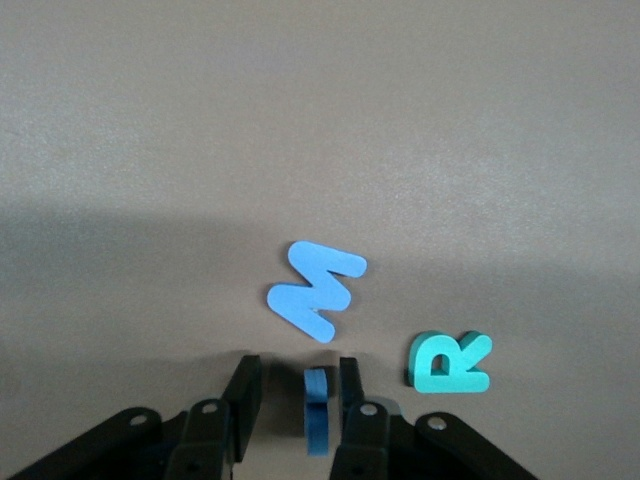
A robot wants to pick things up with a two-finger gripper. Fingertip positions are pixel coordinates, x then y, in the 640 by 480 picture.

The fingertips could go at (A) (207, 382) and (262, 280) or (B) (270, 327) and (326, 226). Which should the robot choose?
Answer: B

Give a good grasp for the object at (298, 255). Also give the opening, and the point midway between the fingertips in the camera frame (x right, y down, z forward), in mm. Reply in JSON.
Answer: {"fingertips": [[255, 255], [369, 312]], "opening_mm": 53, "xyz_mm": [-4, 17, 161]}

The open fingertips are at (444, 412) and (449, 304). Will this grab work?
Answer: Yes

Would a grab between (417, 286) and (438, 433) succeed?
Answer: Yes

